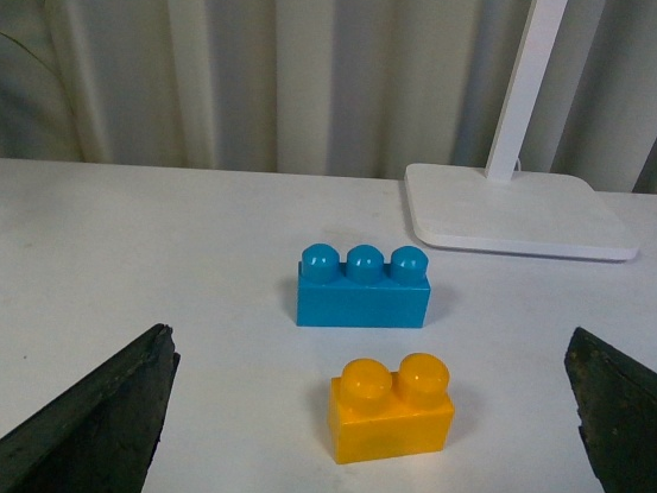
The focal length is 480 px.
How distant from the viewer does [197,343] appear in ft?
1.101

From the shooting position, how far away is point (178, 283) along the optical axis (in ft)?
1.287

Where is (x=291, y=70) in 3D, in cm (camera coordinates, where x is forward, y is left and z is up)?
(57.6, 4.5, 21.3)

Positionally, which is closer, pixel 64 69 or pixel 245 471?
pixel 245 471

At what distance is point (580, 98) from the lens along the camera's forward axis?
614 millimetres

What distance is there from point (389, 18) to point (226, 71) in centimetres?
20.6

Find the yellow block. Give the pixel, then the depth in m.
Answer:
(393, 409), 0.248 m

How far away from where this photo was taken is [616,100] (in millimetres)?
586

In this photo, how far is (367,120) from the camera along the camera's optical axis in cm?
63.6

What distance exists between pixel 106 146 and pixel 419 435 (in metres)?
0.544

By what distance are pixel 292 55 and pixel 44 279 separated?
36.6 centimetres

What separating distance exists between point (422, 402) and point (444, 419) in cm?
2.0

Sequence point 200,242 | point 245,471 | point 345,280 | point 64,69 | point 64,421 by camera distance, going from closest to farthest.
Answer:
1. point 64,421
2. point 245,471
3. point 345,280
4. point 200,242
5. point 64,69

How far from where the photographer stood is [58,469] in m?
0.063

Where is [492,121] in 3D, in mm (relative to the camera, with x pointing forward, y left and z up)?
(616, -212, 161)

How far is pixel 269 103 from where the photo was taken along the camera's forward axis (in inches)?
24.81

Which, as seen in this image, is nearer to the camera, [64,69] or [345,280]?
[345,280]

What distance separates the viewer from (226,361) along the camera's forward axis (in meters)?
0.322
